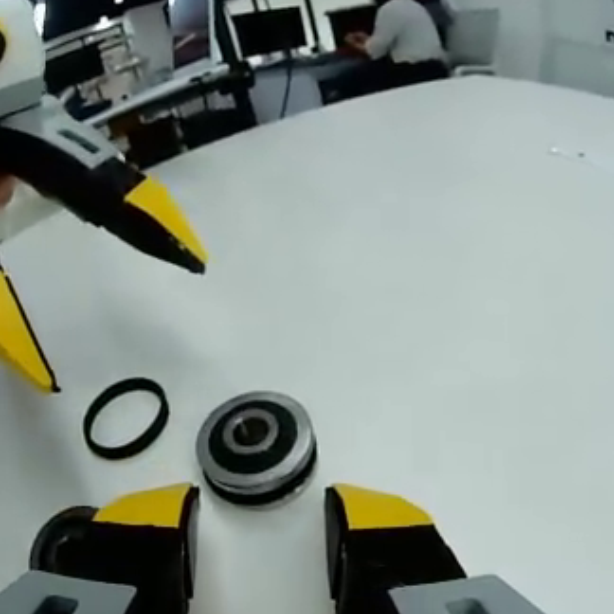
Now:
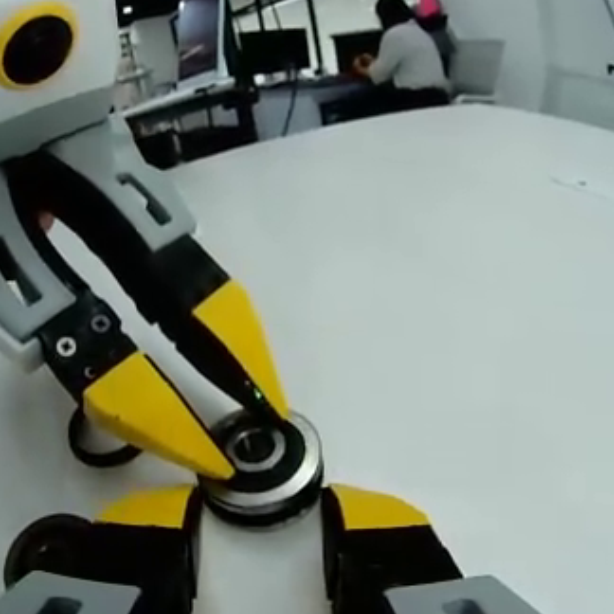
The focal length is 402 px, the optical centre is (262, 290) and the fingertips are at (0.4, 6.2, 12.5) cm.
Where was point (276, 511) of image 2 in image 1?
[272, 490]
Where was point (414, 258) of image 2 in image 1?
[408, 238]
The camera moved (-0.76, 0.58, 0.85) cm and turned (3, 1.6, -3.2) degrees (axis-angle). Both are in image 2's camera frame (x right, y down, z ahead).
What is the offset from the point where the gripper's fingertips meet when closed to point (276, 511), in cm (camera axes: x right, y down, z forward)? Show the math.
Match in image 1: (272, 490)
Lens distortion: significant, but it mostly cancels in the depth
Corrected for the turn = (272, 490) rotated by (-3, -1.6, 3.2) degrees = (249, 517)
Parallax in x = 249 - 276 = -27 px
Pixels from centre = 249 - 262 = -13 px
Depth = (focal length × move right - pixels from centre × move ahead) / parallax = (402 × (-0.76) - (-13) × 0.85) / (-27) = (-305.52 - (-11.05)) / (-27) = -294.47 / (-27) = 10.9 cm
Right of the camera ≈ 0.4 cm
Down from the camera ≈ 6.7 cm
From the fingertips = (right, down, depth) - fingertips = (0.4, 6.7, 10.9) - (0.4, 6.2, 12.5) = (0.0, 0.5, -1.6) cm
Is that point where the fingertips would close? yes
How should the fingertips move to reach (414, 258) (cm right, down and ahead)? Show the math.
Match in image 1: (408, 238)
Lens distortion: small
Corrected for the turn = (408, 238) rotated by (-3, -1.6, 3.2) degrees = (397, 267)
Parallax in x = 397 - 414 = -17 px
Pixels from centre = 397 - 262 = 135 px
Depth = (focal length × move right - pixels from centre × move ahead) / parallax = (402 × (-0.76) - 135 × 0.85) / (-17) = (-305.52 - 114.75) / (-17) = -420.27 / (-17) = 24.7 cm
Right of the camera ≈ 9.9 cm
Down from the camera ≈ -2.1 cm
From the fingertips = (right, down, depth) - fingertips = (9.9, -2.1, 24.7) - (0.4, 6.2, 12.5) = (9.5, -8.3, 12.2) cm
Is that point where the fingertips would close? no
